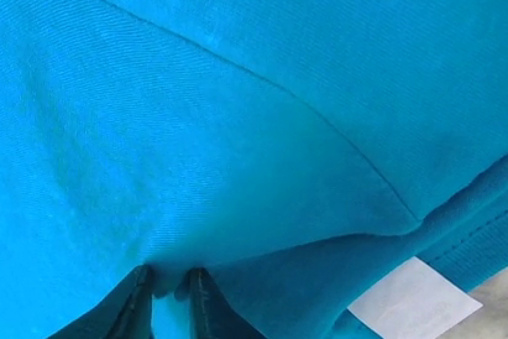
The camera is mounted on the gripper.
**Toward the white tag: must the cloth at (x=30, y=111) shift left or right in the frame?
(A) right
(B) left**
(A)

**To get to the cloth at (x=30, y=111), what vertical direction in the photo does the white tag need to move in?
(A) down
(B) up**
(B)

